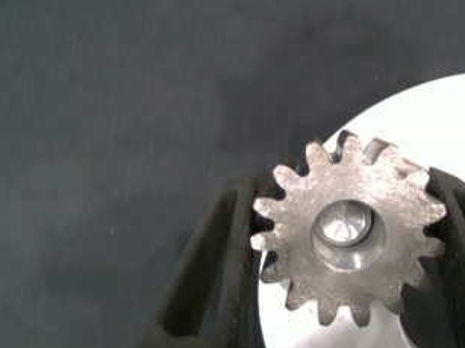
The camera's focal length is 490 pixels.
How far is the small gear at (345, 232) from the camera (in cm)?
10.3
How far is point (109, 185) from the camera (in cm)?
16.5
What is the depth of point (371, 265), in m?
0.103
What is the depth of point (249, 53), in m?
0.151
